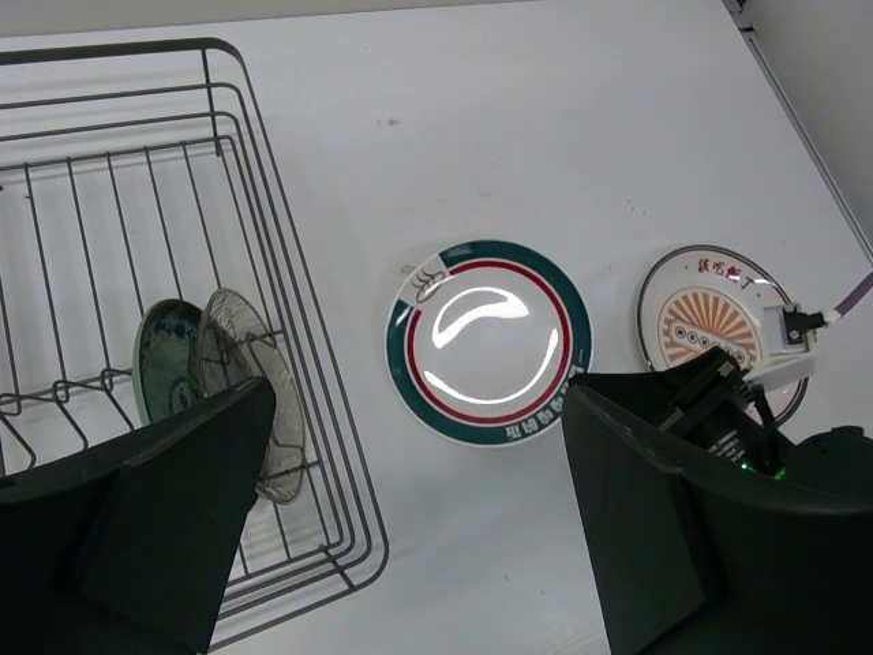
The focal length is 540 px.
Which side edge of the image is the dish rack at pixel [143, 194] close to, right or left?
Left.

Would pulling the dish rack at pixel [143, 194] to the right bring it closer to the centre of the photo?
Yes.

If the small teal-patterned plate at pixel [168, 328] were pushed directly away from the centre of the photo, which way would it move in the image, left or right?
Left.

